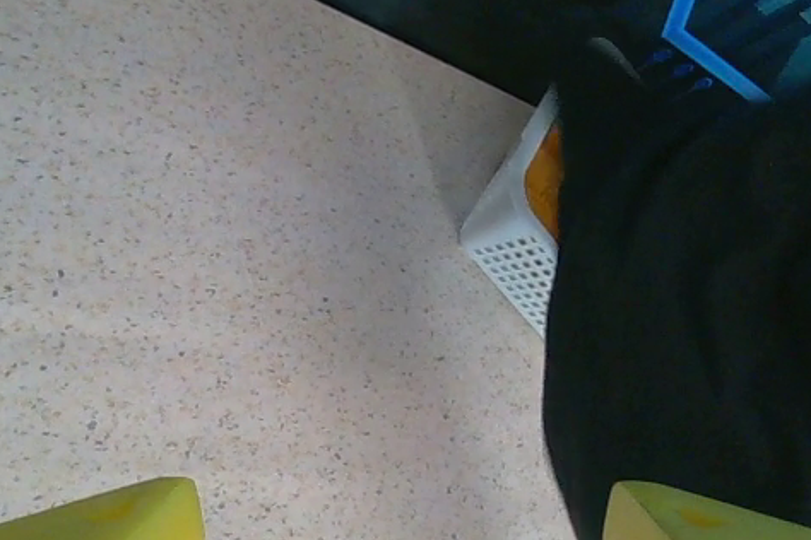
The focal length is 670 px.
- Dragging the black fabric at (745, 328) to the left in the image: toward the centre or away from the centre?
A) away from the centre B) toward the centre
- B)
- Someone sharing the camera's viewpoint is told to glance toward the black fabric at (745, 328). With 12 o'clock straight ahead, should they glance nearer 9 o'clock or 3 o'clock?
A) 3 o'clock B) 9 o'clock
- A)
